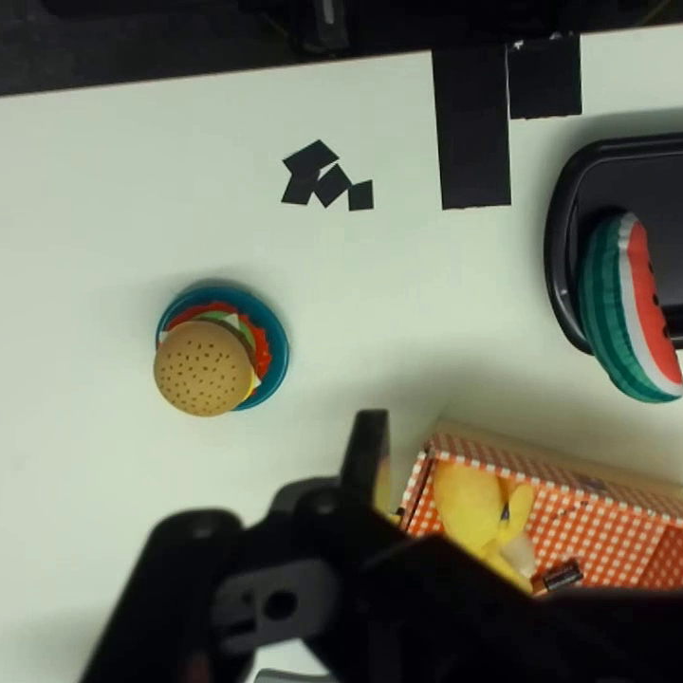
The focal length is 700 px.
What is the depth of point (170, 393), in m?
0.476
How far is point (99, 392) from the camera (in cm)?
54.0
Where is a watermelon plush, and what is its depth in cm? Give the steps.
Pixel: (633, 308)
Endpoints: (599, 222), (644, 402)
Apparent span = sqrt((644 - 599)**2 + (402 - 222)**2) = 186 px
Physical span ~ 12.7 cm
Distance from the camera = focal length * physical span / apparent span = 700 * 12.7 / 186 = 47.8 cm
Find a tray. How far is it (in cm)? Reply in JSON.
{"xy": [662, 180], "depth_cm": 49.5}
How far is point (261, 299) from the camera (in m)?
0.519
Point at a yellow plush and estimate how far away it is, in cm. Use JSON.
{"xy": [469, 504], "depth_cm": 51.5}
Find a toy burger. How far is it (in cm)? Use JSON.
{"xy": [206, 365], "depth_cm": 46.8}
